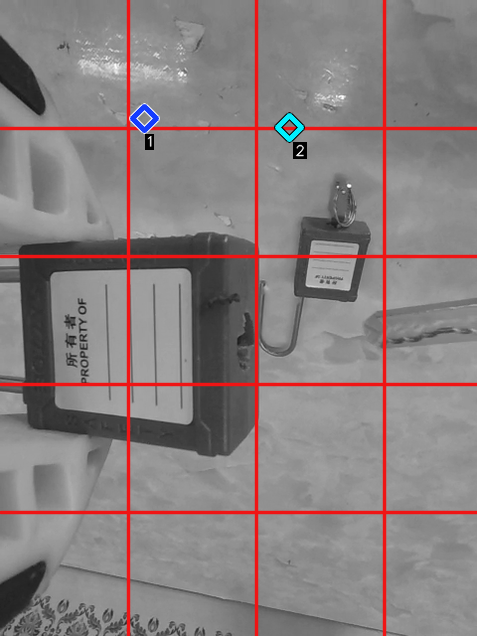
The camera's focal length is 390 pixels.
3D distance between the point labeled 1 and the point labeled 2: 82 millimeters
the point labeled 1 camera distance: 220 millimeters
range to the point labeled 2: 213 millimeters
